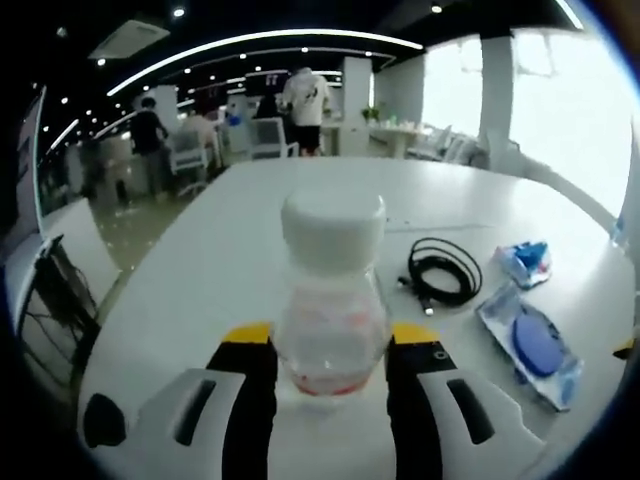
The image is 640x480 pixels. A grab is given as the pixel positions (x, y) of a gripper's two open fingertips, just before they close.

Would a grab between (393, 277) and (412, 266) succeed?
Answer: No

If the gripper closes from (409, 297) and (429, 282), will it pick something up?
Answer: Yes

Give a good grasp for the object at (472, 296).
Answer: [[408, 302], [437, 284]]

